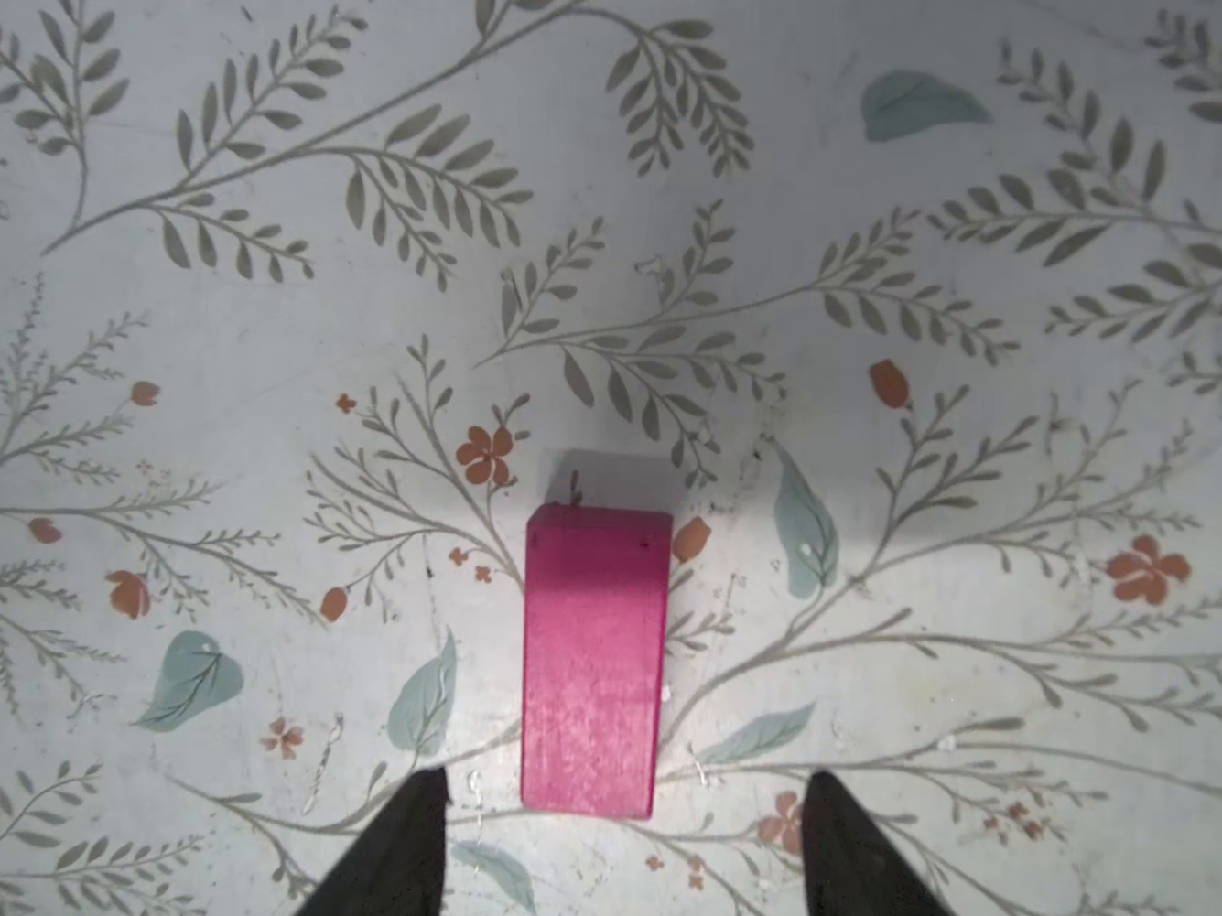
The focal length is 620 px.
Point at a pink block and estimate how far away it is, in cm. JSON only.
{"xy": [597, 553], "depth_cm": 12.1}
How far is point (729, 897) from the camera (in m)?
0.150
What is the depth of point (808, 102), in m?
0.117
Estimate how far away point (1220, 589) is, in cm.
12.5
